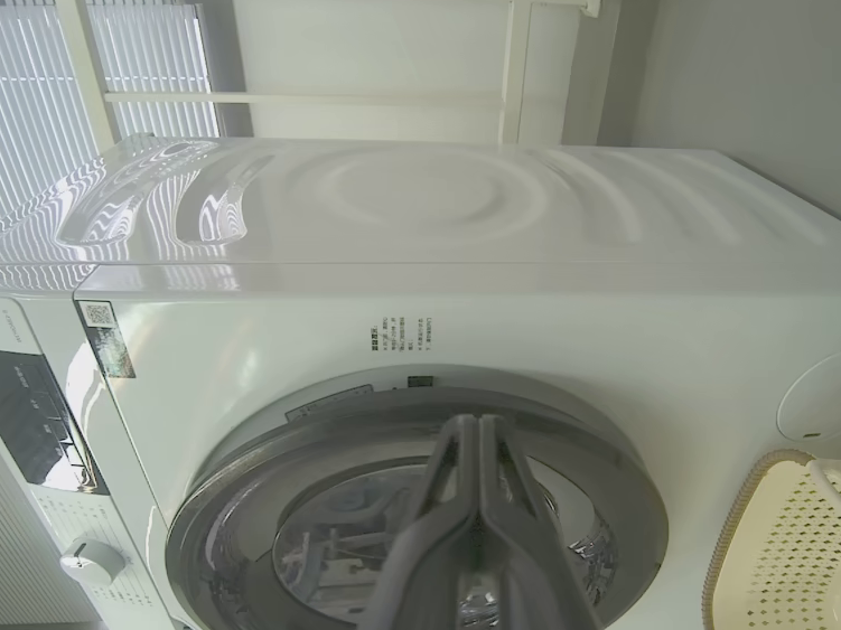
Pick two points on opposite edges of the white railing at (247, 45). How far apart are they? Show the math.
Physical size ~ 87.1 cm
Edges: (66, 45), (528, 45)
Size in the image = 528 - 66 = 462 px
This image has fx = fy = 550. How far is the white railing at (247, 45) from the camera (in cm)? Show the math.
Depth = focal length * physical size / size in the image = 550 * 87.1 / 462 = 103.7 cm
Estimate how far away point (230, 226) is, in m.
0.49
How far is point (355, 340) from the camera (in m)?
0.42
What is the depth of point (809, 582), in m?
0.56
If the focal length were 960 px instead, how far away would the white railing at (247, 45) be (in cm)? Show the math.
Depth = focal length * physical size / size in the image = 960 * 87.1 / 462 = 181.0 cm
